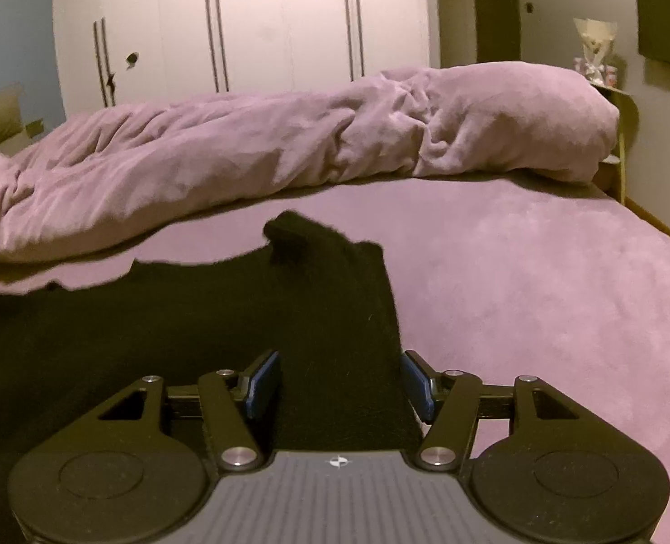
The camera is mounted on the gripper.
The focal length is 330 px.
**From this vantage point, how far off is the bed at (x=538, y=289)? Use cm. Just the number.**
23.7

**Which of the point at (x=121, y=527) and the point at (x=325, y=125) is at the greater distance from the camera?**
point at (x=325, y=125)

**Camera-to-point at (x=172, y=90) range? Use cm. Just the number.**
164.9

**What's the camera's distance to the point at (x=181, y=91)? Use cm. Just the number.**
166.4

